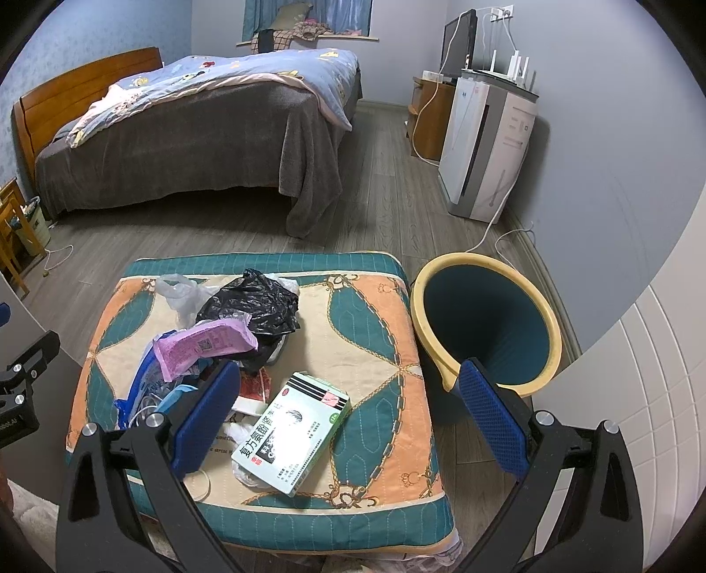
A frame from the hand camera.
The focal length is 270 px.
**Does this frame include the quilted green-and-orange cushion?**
Yes.

